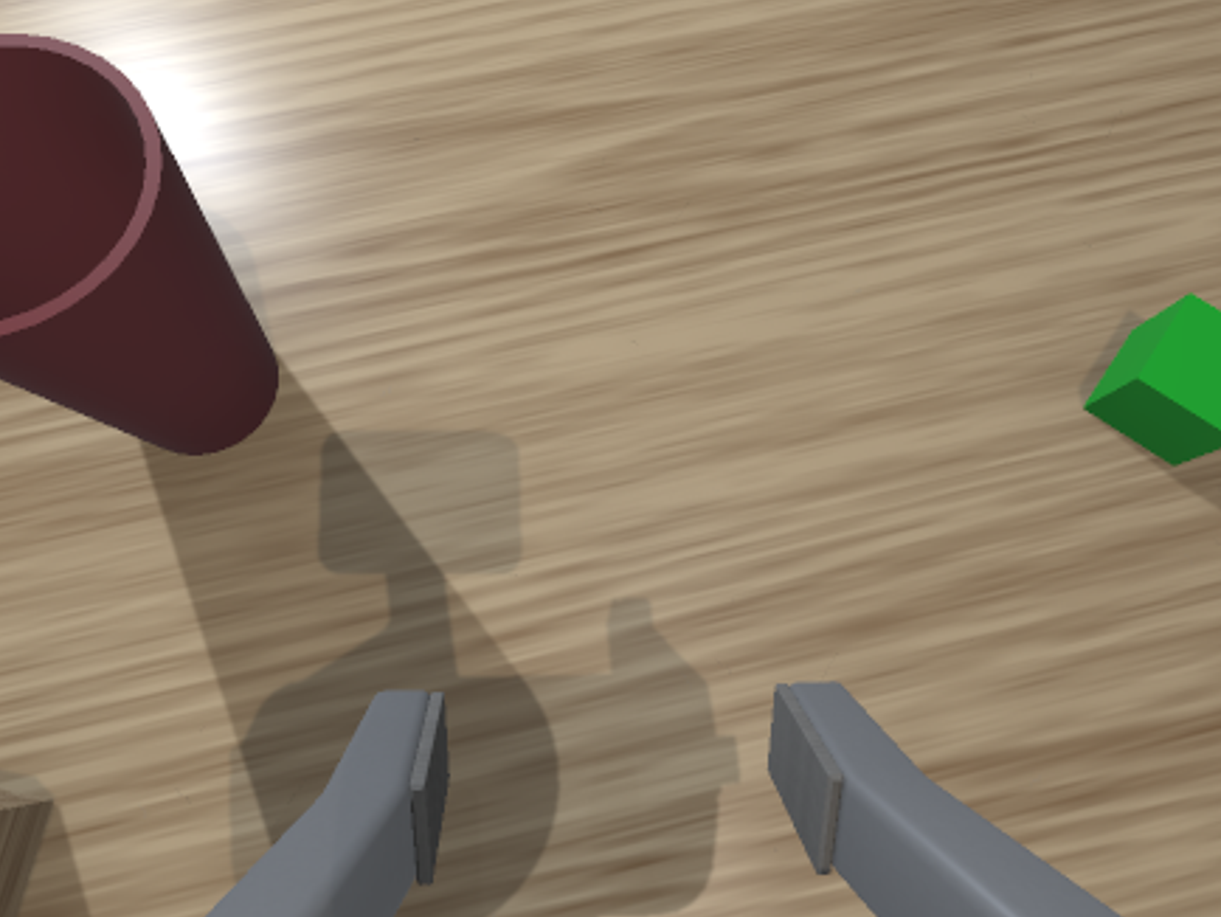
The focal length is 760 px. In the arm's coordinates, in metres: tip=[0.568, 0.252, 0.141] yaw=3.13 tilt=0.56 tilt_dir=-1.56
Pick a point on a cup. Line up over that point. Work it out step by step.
Cup: pixel (23, 217)
Spot straight below the gripper: (579, 717)
Offset right in the picture ~ -0.134 m
Offset up in the picture ~ 0.120 m
Picture right, in the arm's axes = (cos(yaw), sin(yaw)) = (cos(3.13), sin(3.13)) = (-1.000, 0.012)
Picture up, in the arm's axes = (-sin(yaw), cos(yaw)) = (-0.012, -1.000)
Move = offset right * picture right + offset up * picture up = -0.134 * (-1.000, 0.012) + 0.120 * (-0.012, -1.000) = (0.133, -0.122) m
New position = tip + move = (0.568, 0.252) + (0.133, -0.122) = (0.701, 0.130) m
Length of the move = sqrt(0.133**2 + (-0.122)**2) = 0.180 m
Lined up before the move (within 0.02 m)? 0.180 >= 0.02, so no
